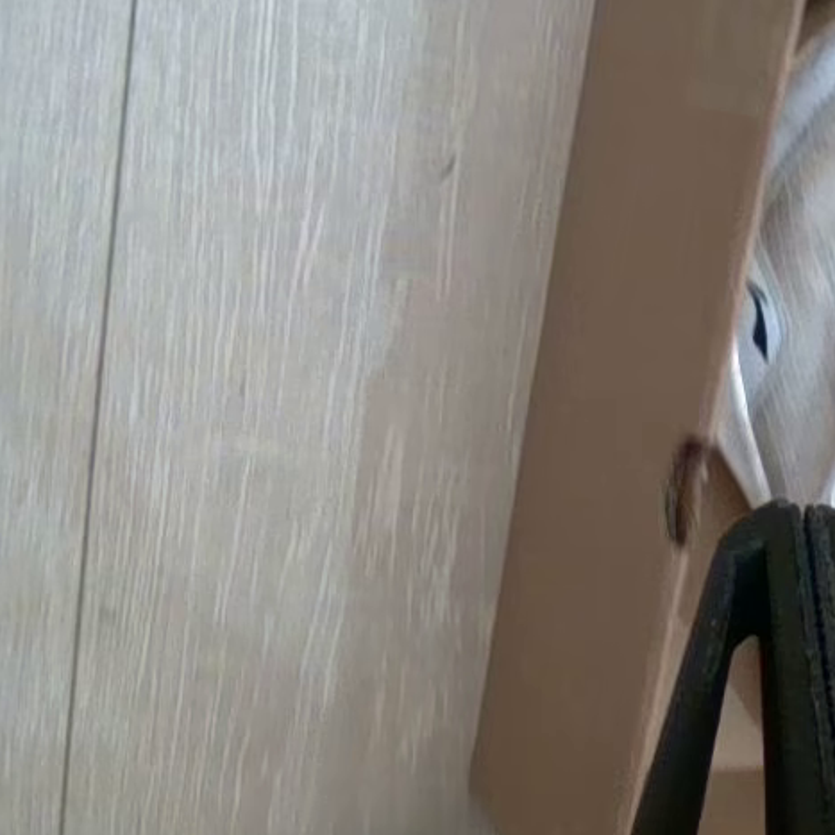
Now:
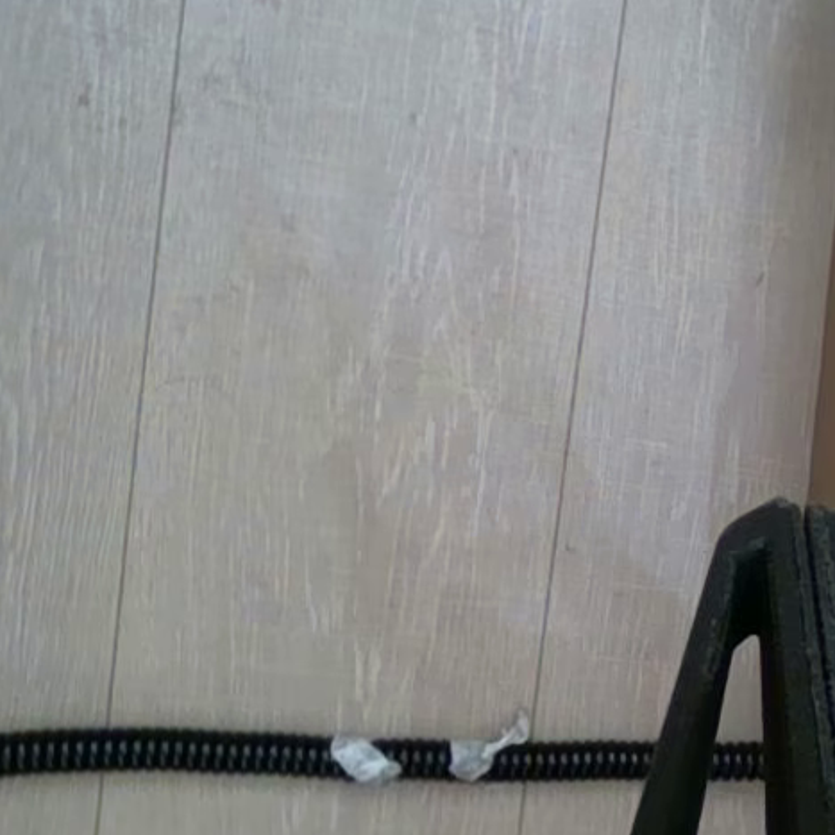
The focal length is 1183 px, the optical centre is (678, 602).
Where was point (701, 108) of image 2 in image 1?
out of view
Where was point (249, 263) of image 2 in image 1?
out of view
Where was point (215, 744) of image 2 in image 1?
out of view
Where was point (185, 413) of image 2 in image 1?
out of view
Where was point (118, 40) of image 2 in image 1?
out of view
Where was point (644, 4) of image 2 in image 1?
out of view
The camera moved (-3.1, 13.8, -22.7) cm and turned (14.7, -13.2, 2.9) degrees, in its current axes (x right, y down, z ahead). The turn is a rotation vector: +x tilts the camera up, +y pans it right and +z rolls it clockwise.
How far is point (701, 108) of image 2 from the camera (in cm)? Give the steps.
In image 1: out of view, so can't triangulate
Depth ≈ 60.7 cm
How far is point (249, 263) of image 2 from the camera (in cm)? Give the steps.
In image 1: out of view, so can't triangulate
Depth ≈ 57.5 cm
